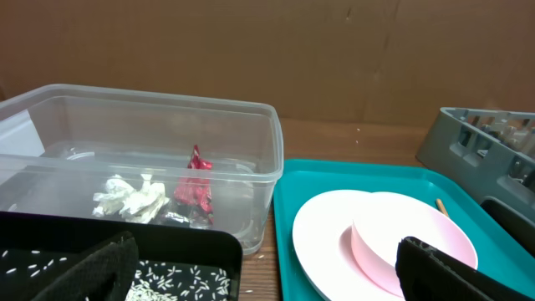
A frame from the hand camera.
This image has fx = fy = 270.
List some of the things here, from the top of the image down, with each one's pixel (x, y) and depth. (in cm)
clear plastic container: [60, 145], 38.4 cm
gray plastic basket: [490, 154], 39.7 cm
red candy wrapper: [196, 193], 25.0 cm
crumpled white tissue: [142, 206], 25.3 cm
pink bowl: [383, 220], 33.2 cm
white plate: [322, 227], 32.2 cm
teal tray: [501, 258], 32.6 cm
black patterned tray: [175, 264], 26.5 cm

